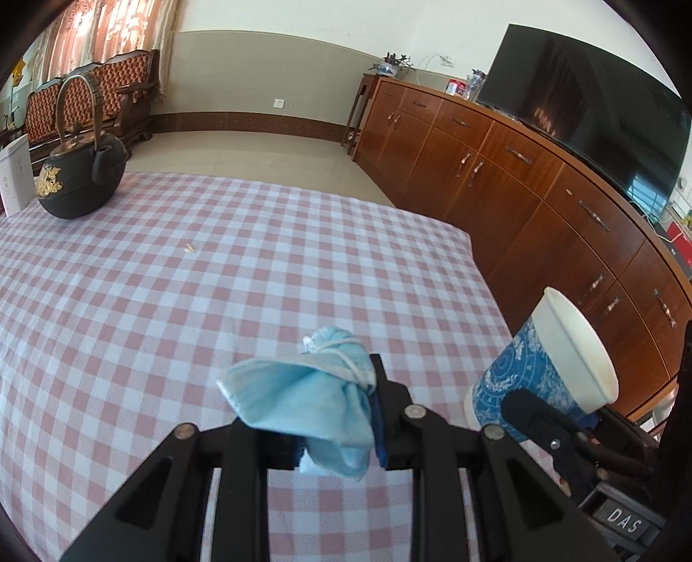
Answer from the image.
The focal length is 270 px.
Along the optical axis, what's the offset from the crumpled blue face mask @ x=312, y=402 to the spot at pixel x=151, y=133?
A. 1472mm
B. 2125mm

A. 1472mm

Along the optical axis, what's the offset from the spot at pixel x=128, y=392 to the spot at pixel x=491, y=278?
A. 515mm
B. 811mm

B. 811mm

Along the optical axis, what's the offset from the spot at pixel x=400, y=83 to the spot at pixel x=384, y=119?
A. 712mm
B. 409mm
C. 235mm

C. 235mm

Along the optical axis, what's the offset from the spot at pixel x=123, y=375 to the spot at pixel x=451, y=232?
A. 269mm
B. 908mm
C. 494mm

A. 269mm

What's the range from the camera to the checked tablecloth @ x=173, y=281?
A. 321mm
B. 119mm
C. 195mm
D. 72mm

C. 195mm

How far is the spot at pixel x=384, y=119 to the checked tablecloth @ x=173, y=281?
A. 6847mm
B. 1841mm
C. 3551mm

B. 1841mm

Tell me how far it is between the spot at pixel x=451, y=232 and the crumpled blue face mask @ x=312, y=402.
A. 204mm
B. 402mm
C. 52mm
D. 103mm

B. 402mm

How far do you reckon the spot at pixel x=491, y=278 is from the spot at pixel x=400, y=83?
A. 2010mm
B. 1377mm

B. 1377mm

